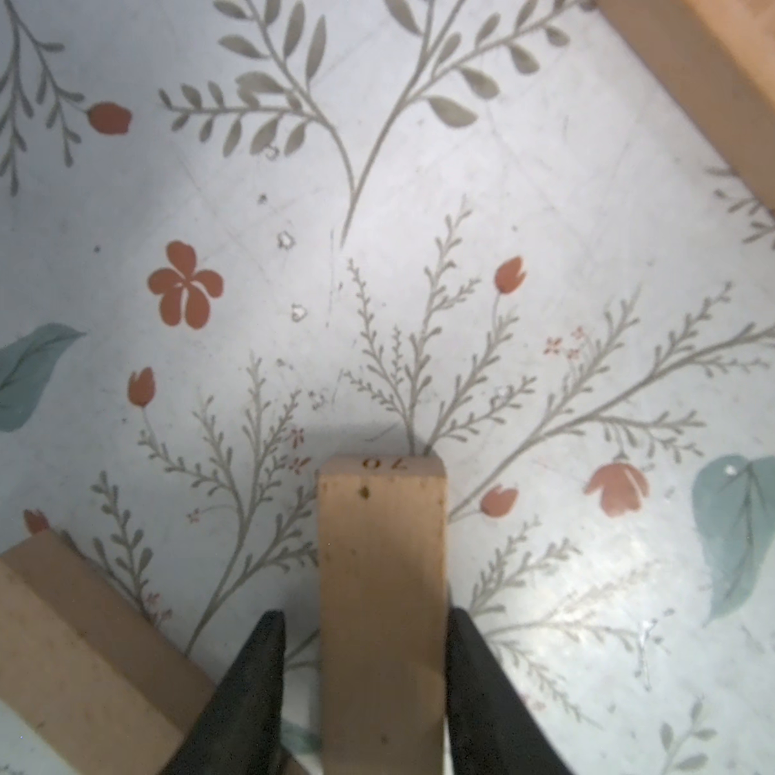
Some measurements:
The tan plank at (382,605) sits 1.8 cm from the gripper's fingertips.
